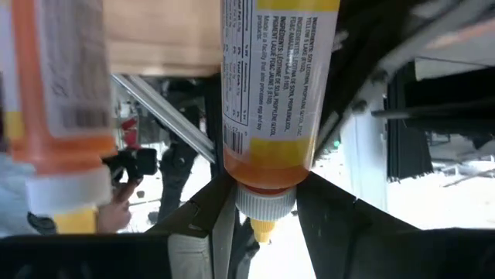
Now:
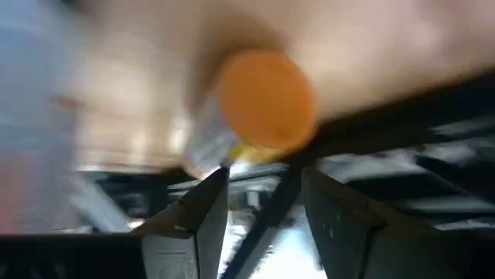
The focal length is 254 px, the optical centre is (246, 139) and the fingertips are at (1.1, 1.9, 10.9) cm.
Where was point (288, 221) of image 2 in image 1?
[358, 103]
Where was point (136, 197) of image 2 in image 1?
[199, 101]
